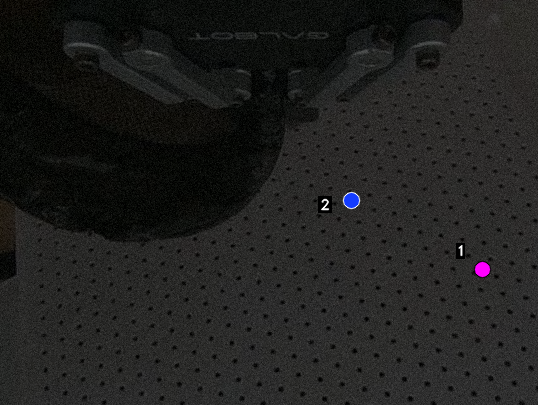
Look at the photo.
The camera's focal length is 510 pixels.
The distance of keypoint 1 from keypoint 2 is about 13.0 centimeters.
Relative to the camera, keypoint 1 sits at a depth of 42.3 centimeters.
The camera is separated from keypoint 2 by 46.8 centimeters.
